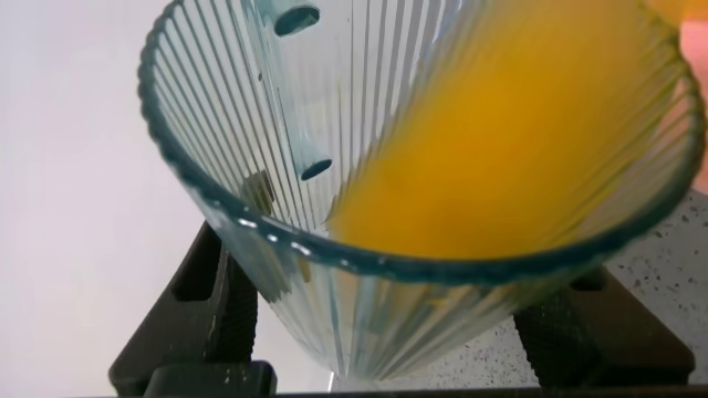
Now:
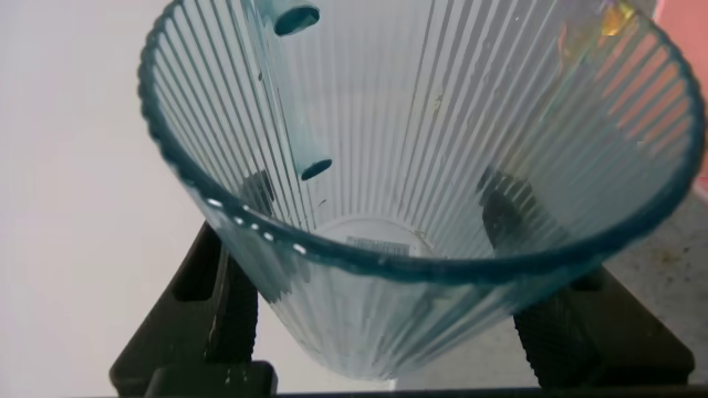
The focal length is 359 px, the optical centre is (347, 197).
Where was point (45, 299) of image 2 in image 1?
out of view
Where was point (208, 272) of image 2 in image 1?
on the gripper
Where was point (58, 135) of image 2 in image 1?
out of view
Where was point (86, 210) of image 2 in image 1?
out of view
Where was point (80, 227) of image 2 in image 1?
out of view
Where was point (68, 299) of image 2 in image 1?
out of view
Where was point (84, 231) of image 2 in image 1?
out of view
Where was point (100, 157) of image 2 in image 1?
out of view
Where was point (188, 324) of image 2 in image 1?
on the gripper
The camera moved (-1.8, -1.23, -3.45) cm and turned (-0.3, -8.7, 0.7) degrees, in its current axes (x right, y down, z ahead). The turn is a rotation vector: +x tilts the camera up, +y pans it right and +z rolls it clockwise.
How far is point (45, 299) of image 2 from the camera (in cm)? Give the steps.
In image 1: out of view, so can't triangulate
Estimated depth ≈ 35.7 cm
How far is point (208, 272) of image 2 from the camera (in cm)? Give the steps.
In image 1: it moves with the camera, so can't triangulate
Estimated depth ≈ 8.0 cm
